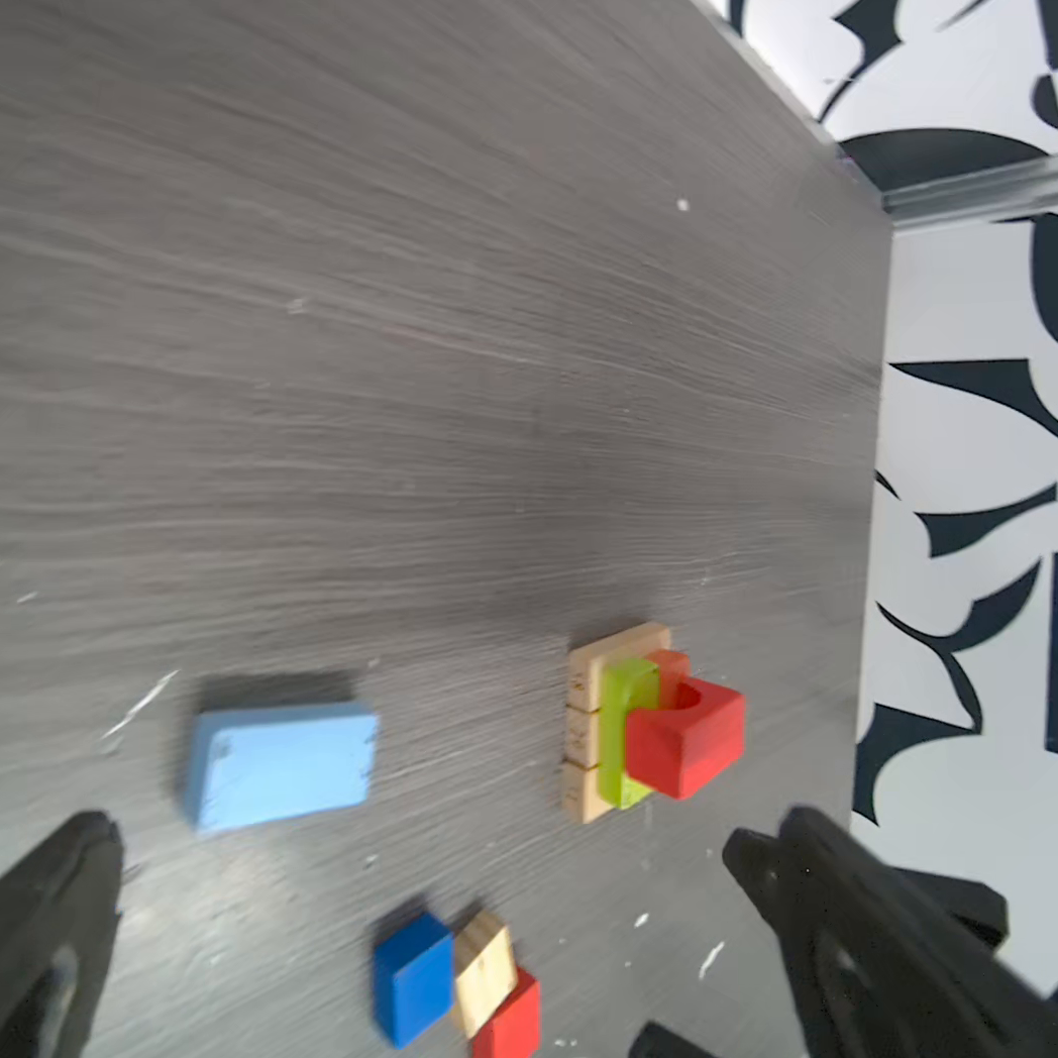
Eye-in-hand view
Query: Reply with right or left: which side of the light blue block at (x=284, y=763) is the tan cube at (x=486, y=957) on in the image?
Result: right
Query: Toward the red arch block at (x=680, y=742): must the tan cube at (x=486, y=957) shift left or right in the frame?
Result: right
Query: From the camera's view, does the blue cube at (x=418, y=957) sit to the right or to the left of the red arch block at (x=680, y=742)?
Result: left
